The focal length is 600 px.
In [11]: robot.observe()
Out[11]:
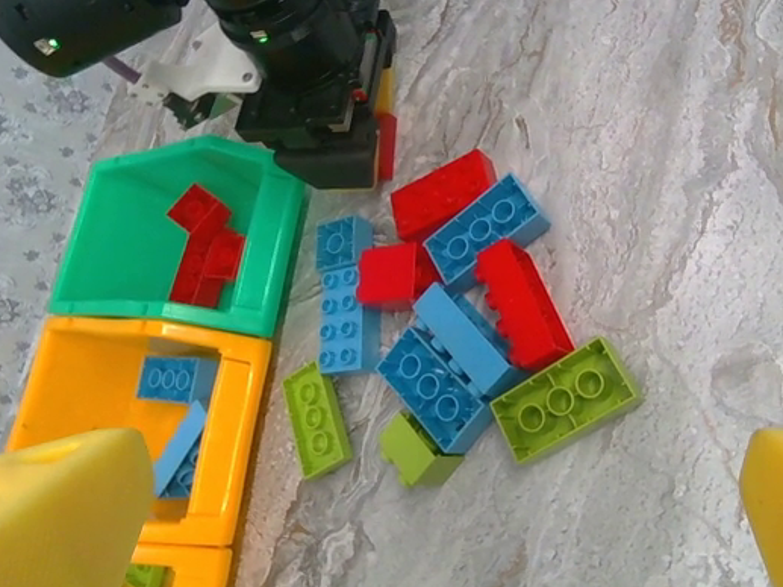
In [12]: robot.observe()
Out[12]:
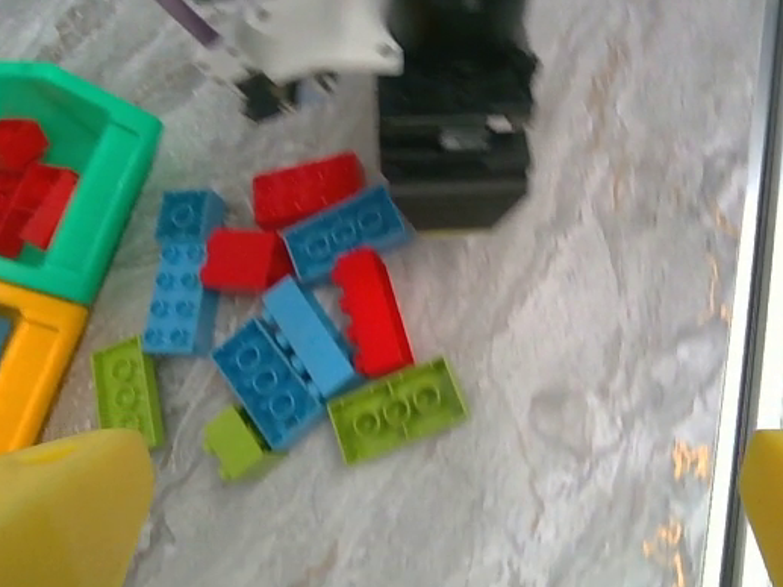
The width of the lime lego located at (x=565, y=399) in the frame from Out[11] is 3.4 cm.
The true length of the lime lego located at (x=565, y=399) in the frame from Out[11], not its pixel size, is 6.4 cm.
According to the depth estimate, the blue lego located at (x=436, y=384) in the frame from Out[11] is 30.7 cm from the camera.
